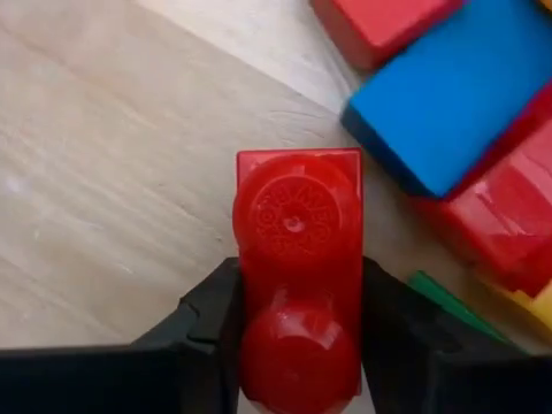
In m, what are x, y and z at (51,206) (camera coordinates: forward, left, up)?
(0.105, 0.065, 0.000)

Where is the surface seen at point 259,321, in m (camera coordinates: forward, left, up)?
(0.074, 0.003, -0.023)

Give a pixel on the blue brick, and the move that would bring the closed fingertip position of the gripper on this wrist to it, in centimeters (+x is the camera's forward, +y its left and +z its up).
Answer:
[453,98], offset (-3.3, -2.8, 4.1)

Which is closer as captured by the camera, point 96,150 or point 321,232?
point 321,232

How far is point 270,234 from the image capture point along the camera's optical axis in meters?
0.070

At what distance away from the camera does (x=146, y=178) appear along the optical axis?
0.334 feet

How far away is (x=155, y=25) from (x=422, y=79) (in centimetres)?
6.9

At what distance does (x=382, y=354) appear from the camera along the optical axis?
0.079 metres

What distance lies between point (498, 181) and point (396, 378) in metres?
0.042

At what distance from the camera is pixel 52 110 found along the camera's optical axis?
10.2 centimetres

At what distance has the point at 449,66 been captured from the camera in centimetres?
7.7

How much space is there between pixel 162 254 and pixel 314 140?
0.171 feet

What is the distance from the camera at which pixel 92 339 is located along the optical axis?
0.108 metres

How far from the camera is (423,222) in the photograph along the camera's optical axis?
96 mm

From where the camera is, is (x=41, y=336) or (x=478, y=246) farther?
(x=41, y=336)

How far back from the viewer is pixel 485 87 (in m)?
0.077

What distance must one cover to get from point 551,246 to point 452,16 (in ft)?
0.162
